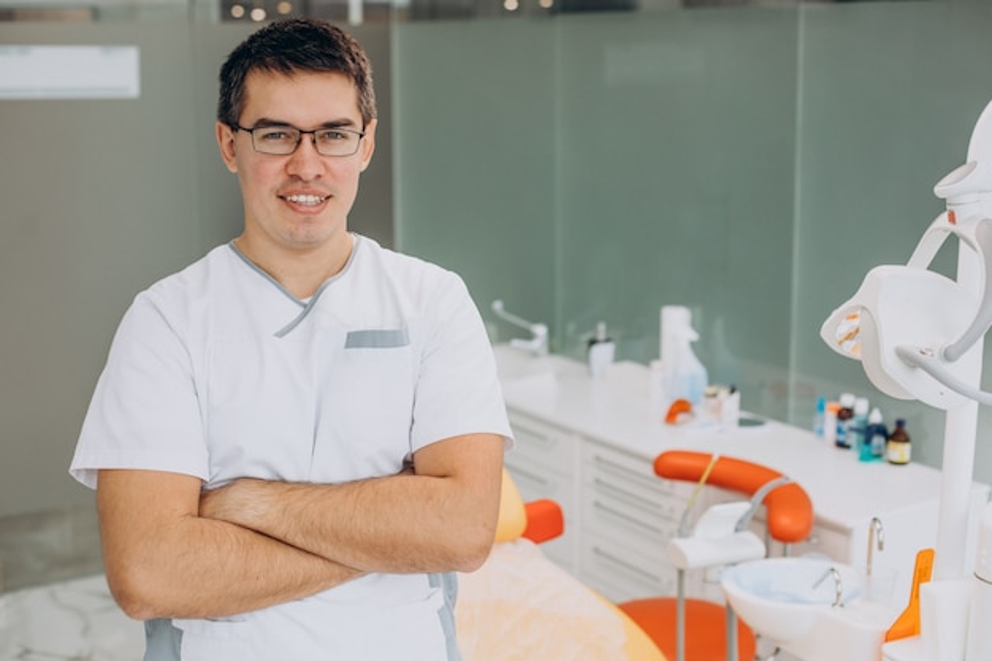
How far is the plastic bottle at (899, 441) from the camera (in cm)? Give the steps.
Endpoints: (900, 418), (897, 464)
Physical size ≈ 11.1 cm
Size in the image = sqrt((900 - 897)^2 + (464 - 418)^2) = 46 px
Focal length ≈ 1200 px
Distance from the camera = focal length * physical size / size in the image = 1200 * 11.1 / 46 = 289.6 cm
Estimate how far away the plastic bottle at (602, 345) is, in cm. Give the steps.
Endpoints: (600, 320), (600, 376)
Physical size ≈ 17.9 cm
Size in the image = 376 - 320 = 56 px
Distance from the camera = focal length * physical size / size in the image = 1200 * 17.9 / 56 = 383.6 cm
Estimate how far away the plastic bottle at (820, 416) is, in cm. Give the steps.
Endpoints: (821, 396), (818, 437)
Physical size ≈ 10.8 cm
Size in the image = sqrt((821 - 818)^2 + (437 - 396)^2) = 41 px
Distance from the camera = focal length * physical size / size in the image = 1200 * 10.8 / 41 = 316.1 cm
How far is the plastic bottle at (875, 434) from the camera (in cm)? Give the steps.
Endpoints: (873, 407), (873, 461)
Physical size ≈ 13.2 cm
Size in the image = 461 - 407 = 54 px
Distance from the camera = focal length * physical size / size in the image = 1200 * 13.2 / 54 = 293.3 cm
